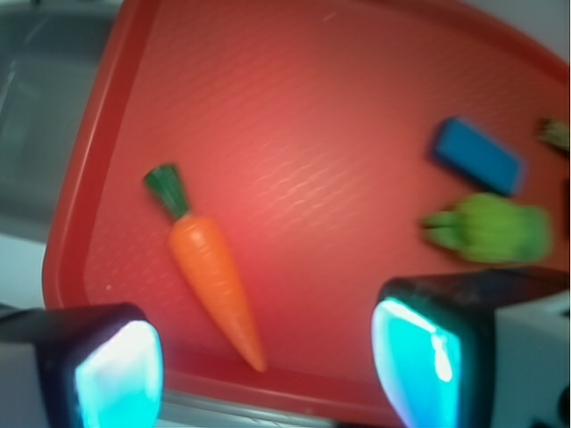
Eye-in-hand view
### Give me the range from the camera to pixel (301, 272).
7.8 inches

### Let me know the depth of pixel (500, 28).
8.9 inches

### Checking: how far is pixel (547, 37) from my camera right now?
9.5 inches

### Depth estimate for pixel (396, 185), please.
8.3 inches

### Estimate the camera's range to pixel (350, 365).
7.6 inches

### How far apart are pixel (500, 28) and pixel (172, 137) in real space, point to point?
11.3 inches

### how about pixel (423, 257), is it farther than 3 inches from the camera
yes

